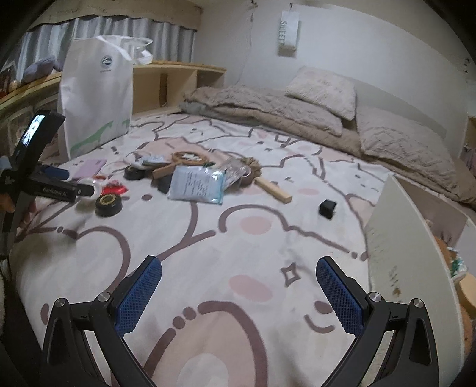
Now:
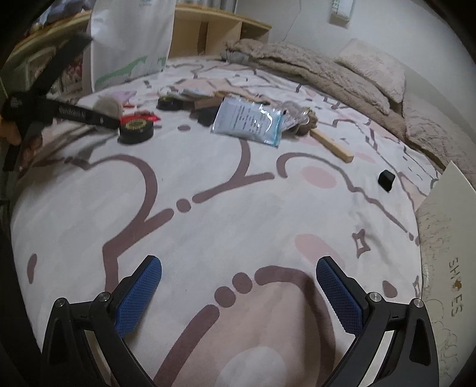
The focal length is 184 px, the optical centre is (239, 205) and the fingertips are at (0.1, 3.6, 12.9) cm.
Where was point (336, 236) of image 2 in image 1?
[265, 273]
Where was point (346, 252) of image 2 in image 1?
[274, 284]
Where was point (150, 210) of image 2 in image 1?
[127, 269]
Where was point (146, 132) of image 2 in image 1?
[116, 206]
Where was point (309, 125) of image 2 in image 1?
[252, 175]
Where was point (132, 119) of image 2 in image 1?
[104, 195]
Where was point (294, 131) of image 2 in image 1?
[238, 184]
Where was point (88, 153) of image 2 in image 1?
[75, 225]
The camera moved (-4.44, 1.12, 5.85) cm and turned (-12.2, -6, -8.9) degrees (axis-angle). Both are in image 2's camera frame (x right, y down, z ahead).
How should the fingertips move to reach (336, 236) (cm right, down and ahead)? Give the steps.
Match in image 1: (265, 273)
Lens distortion: too large to triangulate
Depth ≈ 14.5 cm
Right of the camera ≈ 8.5 cm
Down from the camera ≈ 2.8 cm
From the fingertips = (right, down, depth) − fingertips = (8.5, 2.8, 14.5) − (0.1, 3.6, 12.9) = (8.4, -0.8, 1.6) cm
Between the fingers? no
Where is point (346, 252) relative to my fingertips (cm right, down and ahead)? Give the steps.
Match in image 1: (274, 284)
Lens distortion: too large to triangulate
Depth ≈ 13.4 cm
Right of the camera ≈ 9.1 cm
Down from the camera ≈ 4.1 cm
From the fingertips = (right, down, depth) − fingertips = (9.1, 4.1, 13.4) − (0.1, 3.6, 12.9) = (9.0, 0.5, 0.5) cm
Between the fingers? no
